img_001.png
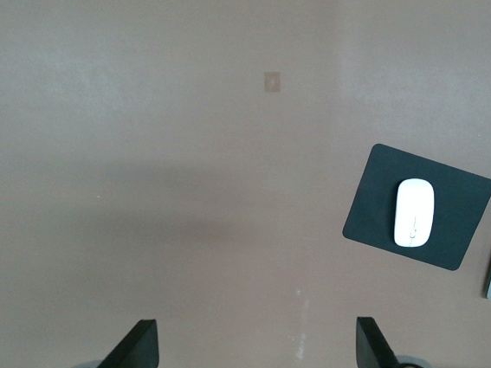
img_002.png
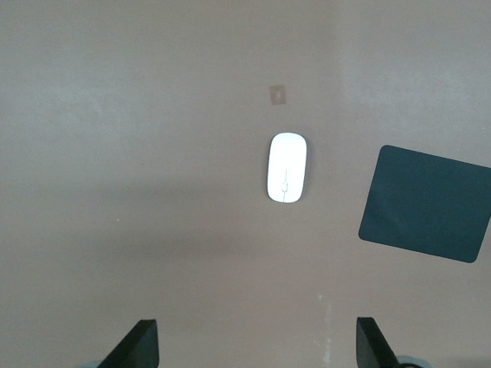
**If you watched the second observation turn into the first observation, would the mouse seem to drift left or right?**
Right

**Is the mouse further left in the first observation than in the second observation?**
No

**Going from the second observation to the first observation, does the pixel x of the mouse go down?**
No

